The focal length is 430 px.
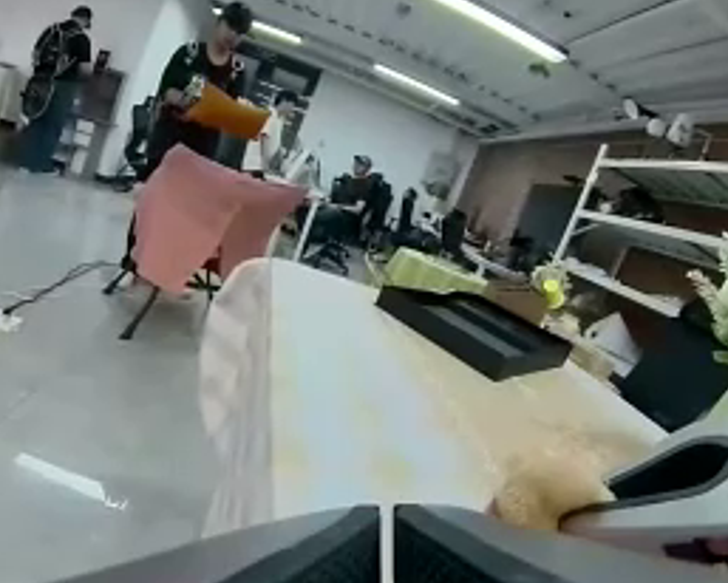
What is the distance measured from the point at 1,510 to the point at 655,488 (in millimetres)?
1233

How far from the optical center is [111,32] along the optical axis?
3.903 metres

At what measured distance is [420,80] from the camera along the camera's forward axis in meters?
4.687

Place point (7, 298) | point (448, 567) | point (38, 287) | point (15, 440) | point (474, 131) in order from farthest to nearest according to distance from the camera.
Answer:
point (474, 131), point (38, 287), point (7, 298), point (15, 440), point (448, 567)

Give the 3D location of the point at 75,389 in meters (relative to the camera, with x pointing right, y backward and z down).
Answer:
(-0.997, -1.303, 0.334)

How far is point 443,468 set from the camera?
28.3 centimetres

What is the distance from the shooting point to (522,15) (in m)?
3.133

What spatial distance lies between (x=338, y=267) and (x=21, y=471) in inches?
131.81

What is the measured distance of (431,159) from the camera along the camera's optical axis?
493.8 cm

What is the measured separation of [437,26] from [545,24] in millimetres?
1195

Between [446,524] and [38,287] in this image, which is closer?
[446,524]

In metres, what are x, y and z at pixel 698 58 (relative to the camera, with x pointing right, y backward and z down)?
(2.407, -2.382, -1.713)

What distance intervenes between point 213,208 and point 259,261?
1076mm

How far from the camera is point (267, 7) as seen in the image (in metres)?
4.607

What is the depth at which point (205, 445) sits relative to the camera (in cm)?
133.4

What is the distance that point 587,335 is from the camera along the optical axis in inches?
102.34

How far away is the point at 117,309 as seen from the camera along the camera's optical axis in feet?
6.440

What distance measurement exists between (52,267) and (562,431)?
2559 millimetres

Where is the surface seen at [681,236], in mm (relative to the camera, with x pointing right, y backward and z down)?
(1823, -2103, -324)

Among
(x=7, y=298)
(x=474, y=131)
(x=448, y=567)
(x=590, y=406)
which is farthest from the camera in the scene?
(x=474, y=131)

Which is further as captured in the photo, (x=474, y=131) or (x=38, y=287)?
(x=474, y=131)

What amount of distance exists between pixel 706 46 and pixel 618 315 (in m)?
2.016

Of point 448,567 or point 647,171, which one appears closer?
point 448,567
